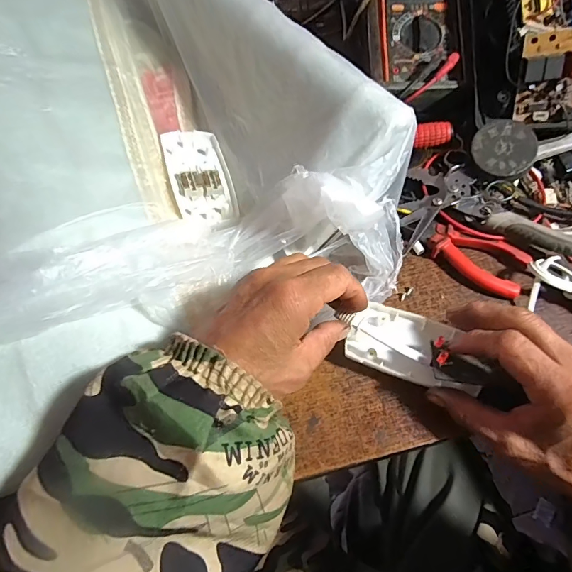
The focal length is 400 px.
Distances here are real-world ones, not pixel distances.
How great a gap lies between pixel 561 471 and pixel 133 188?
380 mm

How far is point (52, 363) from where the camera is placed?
265 mm

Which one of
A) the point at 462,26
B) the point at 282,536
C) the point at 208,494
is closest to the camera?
the point at 208,494

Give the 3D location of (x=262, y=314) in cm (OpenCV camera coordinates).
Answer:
(-1.3, 1.7, 23.6)

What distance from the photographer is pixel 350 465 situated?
0.284 metres

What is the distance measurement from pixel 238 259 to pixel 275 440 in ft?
0.527

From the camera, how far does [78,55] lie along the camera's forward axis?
390 mm

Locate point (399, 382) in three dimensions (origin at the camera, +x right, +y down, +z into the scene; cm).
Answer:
(9.1, 7.8, 30.6)

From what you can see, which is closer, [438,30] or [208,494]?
[208,494]

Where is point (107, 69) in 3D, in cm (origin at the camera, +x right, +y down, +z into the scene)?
(-16.6, -20.1, 39.7)

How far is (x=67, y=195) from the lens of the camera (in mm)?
313

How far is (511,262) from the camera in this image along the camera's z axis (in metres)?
0.352

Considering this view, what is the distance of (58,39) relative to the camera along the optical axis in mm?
388

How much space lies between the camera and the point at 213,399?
21.7 cm

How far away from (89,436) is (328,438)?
0.531ft

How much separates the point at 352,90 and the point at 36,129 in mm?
245

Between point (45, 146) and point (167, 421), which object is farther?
point (45, 146)

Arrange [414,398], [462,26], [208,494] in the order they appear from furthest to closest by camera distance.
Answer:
1. [462,26]
2. [414,398]
3. [208,494]

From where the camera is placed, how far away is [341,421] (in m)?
0.300

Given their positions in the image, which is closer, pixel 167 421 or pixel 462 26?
pixel 167 421

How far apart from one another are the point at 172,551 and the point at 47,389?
0.420 feet

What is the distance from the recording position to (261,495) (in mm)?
231

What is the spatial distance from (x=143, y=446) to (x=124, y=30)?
41.5cm
